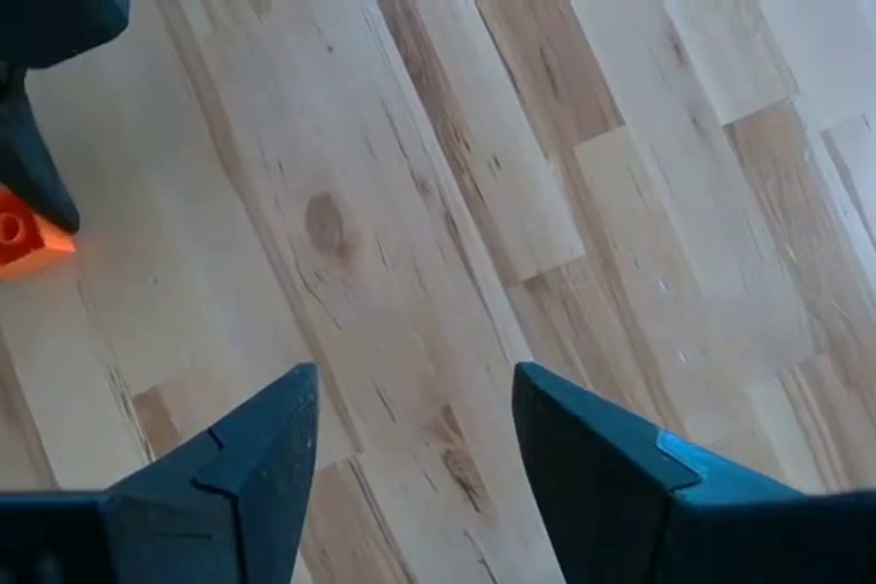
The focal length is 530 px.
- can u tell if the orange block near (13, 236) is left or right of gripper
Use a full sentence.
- The orange block near (13, 236) lies to the gripper's left.
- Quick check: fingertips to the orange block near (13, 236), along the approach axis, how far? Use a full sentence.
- The remaining forward travel before the fingers are even with the orange block near (13, 236) is 113 mm.
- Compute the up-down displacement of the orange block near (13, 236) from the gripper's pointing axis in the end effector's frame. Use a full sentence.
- In end-effector coordinates, the vertical delta from the gripper's pointing axis to the orange block near (13, 236) is 3 mm up.
